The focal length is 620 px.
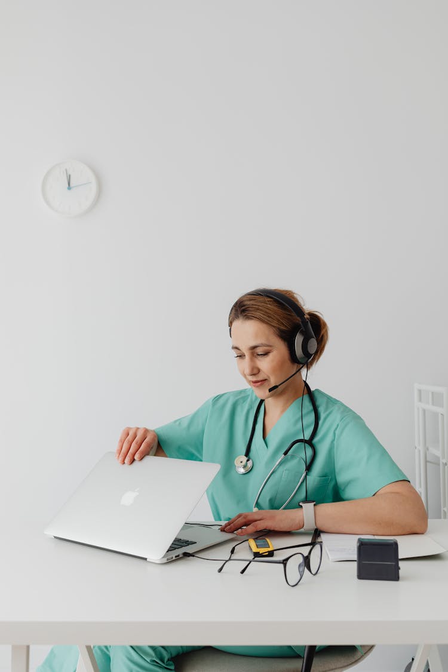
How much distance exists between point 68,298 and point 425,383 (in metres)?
1.30

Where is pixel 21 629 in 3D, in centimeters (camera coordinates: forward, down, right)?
(74, 35, -24)

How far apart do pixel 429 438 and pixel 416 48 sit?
1.38 m

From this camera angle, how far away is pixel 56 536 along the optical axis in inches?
43.0

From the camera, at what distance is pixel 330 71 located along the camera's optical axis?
2225mm

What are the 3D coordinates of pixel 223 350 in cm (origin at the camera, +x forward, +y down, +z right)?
(223, 5, 0)

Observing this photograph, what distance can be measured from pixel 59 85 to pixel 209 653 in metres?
1.98

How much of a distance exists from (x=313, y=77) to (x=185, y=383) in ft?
3.91

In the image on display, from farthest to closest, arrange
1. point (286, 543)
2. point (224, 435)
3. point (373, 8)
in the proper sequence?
point (373, 8) > point (224, 435) > point (286, 543)

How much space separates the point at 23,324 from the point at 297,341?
1.29 metres

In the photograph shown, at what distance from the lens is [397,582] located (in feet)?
2.84

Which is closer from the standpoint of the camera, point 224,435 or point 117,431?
point 224,435

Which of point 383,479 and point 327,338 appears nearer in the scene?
point 383,479

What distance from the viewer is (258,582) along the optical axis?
863mm

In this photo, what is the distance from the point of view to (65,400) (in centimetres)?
223

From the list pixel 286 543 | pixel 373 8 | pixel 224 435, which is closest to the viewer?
pixel 286 543

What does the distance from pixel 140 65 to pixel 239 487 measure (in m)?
1.65

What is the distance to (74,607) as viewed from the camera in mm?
776

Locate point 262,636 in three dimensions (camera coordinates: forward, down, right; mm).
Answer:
(727, 352, 45)

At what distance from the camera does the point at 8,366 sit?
224cm

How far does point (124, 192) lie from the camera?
2252 millimetres

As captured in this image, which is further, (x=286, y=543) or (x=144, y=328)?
(x=144, y=328)

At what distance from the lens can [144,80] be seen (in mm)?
2260
